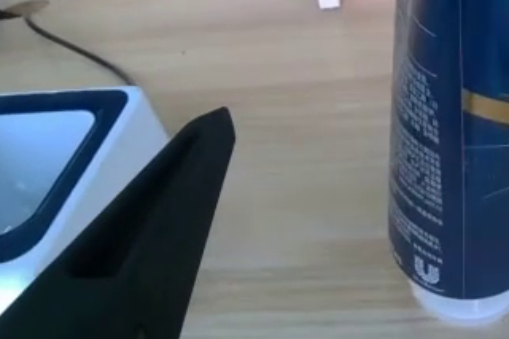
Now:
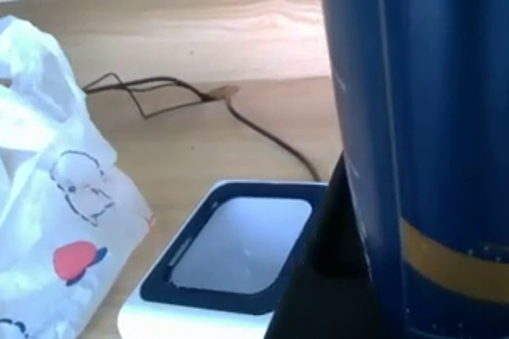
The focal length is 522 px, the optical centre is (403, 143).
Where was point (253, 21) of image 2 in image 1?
out of view
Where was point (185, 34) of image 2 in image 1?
out of view
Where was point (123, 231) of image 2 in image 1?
out of view
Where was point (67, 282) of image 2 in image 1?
out of view
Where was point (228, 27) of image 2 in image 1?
out of view
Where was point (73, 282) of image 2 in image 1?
out of view
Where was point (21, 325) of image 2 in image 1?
out of view
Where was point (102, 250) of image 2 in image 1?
out of view
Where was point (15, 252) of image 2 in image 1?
out of view
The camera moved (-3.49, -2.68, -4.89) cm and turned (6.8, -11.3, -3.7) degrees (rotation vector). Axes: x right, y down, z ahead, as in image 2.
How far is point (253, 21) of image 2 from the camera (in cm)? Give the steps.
Match in image 1: out of view, so can't triangulate
Estimated depth ~ 59.7 cm
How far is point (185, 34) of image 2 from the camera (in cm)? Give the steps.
Match in image 1: out of view, so can't triangulate
Estimated depth ~ 63.9 cm
